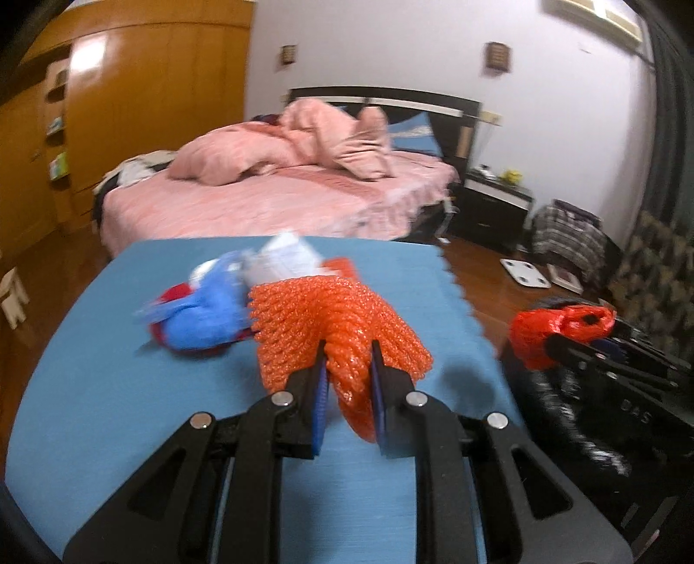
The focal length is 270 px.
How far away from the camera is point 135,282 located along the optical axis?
11.97 inches

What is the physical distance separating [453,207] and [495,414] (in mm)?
1817

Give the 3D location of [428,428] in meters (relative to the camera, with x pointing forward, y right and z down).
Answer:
(0.064, 0.022, 0.040)

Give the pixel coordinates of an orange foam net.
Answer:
(334,321)

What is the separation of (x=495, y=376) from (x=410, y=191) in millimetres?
1047

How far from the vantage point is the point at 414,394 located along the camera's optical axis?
7.9 centimetres

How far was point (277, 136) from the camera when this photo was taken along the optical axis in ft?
3.61

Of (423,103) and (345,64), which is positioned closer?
(423,103)

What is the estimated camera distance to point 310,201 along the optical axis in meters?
0.76

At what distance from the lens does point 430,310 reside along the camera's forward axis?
31.8cm

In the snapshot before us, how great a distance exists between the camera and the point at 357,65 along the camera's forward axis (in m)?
1.84

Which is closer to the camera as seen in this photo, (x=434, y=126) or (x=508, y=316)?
(x=508, y=316)

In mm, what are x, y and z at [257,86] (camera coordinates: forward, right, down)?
(2512, -1148, -2493)

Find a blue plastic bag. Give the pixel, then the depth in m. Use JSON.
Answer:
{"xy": [204, 313], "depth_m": 0.198}

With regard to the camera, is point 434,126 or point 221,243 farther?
point 434,126

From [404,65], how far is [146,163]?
2.09 metres

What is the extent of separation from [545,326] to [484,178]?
5.687 ft

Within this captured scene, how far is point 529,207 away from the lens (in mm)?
1397

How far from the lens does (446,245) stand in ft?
5.37

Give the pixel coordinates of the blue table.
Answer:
(108, 412)
